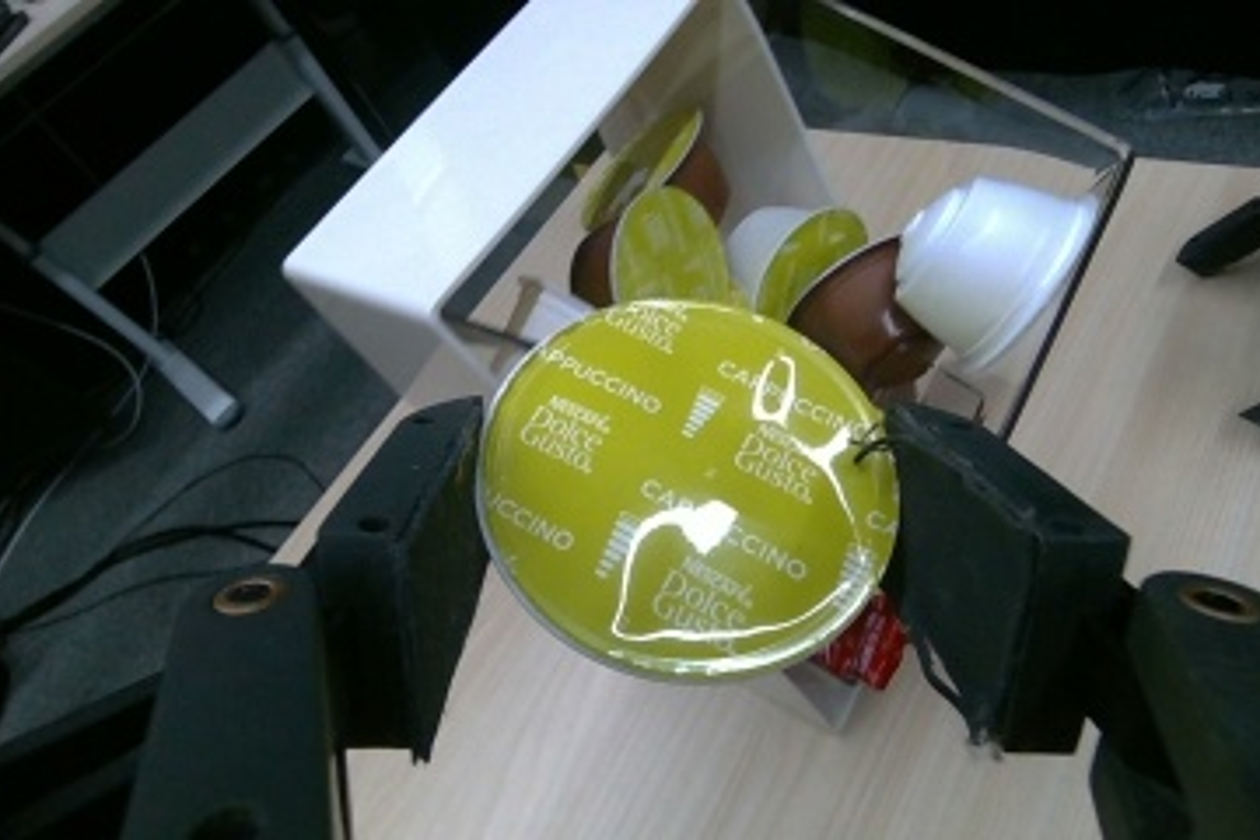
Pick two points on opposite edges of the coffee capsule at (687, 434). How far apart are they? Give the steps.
Physical span ≈ 5.2 cm
Edges: (687, 302), (687, 680)
Apparent span = 680 - 302 = 378 px
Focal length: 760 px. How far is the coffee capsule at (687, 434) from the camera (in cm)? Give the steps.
Distance = focal length · physical span / apparent span = 760 · 5.2 / 378 = 10.5 cm
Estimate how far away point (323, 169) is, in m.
2.143
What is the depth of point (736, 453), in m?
0.098
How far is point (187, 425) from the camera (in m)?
1.662
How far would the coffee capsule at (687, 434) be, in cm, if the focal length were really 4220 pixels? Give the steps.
Distance = focal length · physical span / apparent span = 4220 · 5.2 / 378 = 58.1 cm
